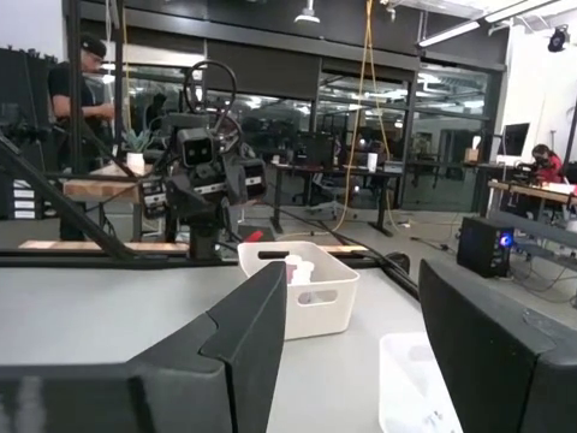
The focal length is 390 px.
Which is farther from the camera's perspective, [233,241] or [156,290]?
[233,241]

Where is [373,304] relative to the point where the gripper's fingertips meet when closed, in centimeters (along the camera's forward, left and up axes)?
(52.9, -12.1, -12.8)

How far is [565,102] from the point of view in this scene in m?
3.642

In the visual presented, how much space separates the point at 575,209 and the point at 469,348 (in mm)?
3812

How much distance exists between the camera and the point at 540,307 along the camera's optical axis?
262.9 centimetres

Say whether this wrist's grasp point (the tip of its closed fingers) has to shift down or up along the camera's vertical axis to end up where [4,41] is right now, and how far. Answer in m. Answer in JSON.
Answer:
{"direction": "up", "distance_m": 1.189}

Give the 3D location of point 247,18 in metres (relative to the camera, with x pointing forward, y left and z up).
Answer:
(3.768, 0.391, 1.905)

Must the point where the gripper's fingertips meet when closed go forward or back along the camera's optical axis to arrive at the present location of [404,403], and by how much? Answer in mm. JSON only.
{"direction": "forward", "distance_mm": 265}

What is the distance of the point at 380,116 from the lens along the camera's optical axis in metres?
4.349

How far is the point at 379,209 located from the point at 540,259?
1.700 m

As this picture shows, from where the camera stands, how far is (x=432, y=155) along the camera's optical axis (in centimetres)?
459.8

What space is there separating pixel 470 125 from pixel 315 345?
15.831ft

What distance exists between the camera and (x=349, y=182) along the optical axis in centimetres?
420.7

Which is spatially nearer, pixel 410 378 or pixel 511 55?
pixel 410 378

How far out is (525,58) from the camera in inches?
161.95

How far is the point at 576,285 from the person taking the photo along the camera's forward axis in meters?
3.021

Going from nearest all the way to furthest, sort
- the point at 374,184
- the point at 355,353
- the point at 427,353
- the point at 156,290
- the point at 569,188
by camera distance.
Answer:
the point at 427,353
the point at 355,353
the point at 156,290
the point at 569,188
the point at 374,184

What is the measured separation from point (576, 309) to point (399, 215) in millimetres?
2307

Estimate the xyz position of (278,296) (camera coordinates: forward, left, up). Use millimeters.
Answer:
(89, 2, -18)

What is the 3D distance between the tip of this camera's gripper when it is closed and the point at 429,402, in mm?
350

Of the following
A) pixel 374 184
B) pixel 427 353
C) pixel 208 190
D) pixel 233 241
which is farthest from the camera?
pixel 374 184

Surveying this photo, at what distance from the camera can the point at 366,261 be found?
81.9 centimetres

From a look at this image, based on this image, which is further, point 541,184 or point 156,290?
point 541,184

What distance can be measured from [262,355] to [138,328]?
497 mm

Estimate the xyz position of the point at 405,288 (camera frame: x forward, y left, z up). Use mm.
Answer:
(712, -219, -133)

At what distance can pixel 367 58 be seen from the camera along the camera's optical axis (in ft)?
13.767

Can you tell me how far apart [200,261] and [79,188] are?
114.7cm
